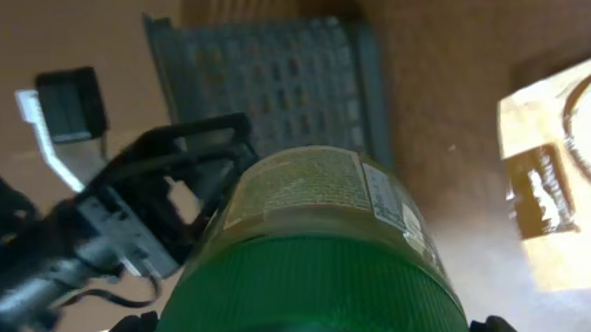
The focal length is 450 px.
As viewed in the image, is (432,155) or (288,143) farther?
(288,143)

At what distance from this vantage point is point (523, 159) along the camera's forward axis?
0.349 metres

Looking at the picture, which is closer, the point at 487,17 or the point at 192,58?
the point at 487,17

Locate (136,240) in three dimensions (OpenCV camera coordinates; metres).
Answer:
(-0.090, 0.042, 0.252)

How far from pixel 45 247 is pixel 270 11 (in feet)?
2.325

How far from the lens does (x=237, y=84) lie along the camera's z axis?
1.777 feet

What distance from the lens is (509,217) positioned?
0.418 metres

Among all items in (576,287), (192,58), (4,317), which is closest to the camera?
(4,317)

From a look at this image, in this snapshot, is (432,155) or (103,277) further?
(432,155)

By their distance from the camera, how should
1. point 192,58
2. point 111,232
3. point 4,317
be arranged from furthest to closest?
point 192,58, point 4,317, point 111,232

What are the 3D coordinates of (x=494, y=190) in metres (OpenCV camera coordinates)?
(0.196, 0.024, 0.432)

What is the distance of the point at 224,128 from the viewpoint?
349 mm

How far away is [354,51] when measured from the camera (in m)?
0.586

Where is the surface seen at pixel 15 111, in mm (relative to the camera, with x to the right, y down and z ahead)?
(-522, -101, 839)

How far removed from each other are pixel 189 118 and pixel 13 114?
1.682 feet

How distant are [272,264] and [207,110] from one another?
47.3 centimetres

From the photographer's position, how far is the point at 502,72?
385 mm

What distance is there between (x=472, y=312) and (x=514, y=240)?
149mm

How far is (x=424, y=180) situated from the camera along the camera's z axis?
1.839 ft

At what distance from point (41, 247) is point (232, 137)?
0.151m

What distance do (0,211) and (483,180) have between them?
41.2 cm

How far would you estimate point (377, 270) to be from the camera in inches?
3.03

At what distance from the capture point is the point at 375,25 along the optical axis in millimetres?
589
